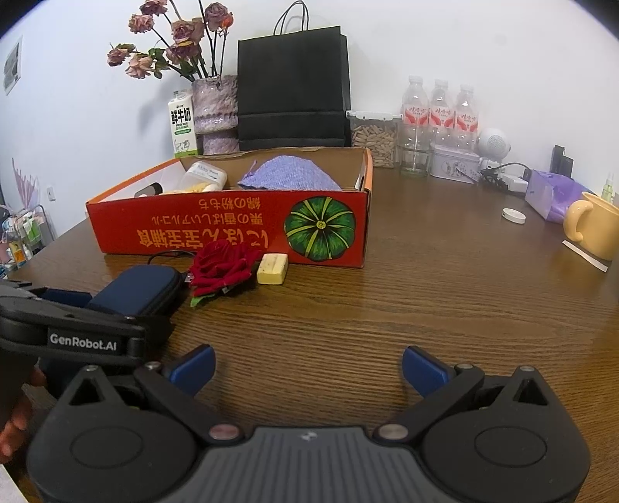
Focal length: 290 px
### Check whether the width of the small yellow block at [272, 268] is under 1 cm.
No

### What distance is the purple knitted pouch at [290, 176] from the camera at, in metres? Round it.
0.32 m

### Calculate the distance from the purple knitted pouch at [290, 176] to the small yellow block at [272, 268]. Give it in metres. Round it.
0.14 m

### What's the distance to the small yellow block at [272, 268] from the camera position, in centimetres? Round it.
24 cm

